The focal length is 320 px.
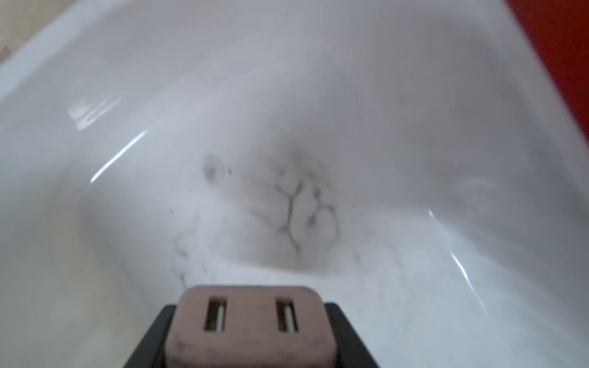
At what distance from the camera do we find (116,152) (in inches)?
4.81

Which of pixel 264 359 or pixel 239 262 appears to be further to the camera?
pixel 239 262

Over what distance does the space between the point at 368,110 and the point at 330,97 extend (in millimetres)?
15

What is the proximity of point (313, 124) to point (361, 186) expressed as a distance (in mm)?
30

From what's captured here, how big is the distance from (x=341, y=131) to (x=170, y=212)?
7.6 cm

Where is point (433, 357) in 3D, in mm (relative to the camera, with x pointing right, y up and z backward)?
(56, -66, -150)

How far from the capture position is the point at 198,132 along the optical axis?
0.122 m

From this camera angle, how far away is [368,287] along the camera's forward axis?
14.3 cm

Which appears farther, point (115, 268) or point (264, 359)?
point (115, 268)

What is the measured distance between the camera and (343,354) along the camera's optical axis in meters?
0.080

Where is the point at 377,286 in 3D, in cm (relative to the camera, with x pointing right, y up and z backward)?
(3.3, -3.8, -14.3)

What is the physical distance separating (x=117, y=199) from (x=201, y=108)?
0.165 feet

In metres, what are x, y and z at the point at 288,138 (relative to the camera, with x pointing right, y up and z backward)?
(-0.003, 0.017, -0.127)

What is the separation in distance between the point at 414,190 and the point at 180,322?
99mm

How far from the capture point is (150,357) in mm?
73

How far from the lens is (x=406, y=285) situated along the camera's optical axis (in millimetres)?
144

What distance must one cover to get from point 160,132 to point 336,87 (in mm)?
71

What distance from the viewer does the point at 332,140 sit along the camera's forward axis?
12.9 cm

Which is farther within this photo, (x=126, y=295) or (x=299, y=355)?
(x=126, y=295)

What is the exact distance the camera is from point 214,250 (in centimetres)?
13.5

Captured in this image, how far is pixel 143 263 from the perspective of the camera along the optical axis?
0.438ft
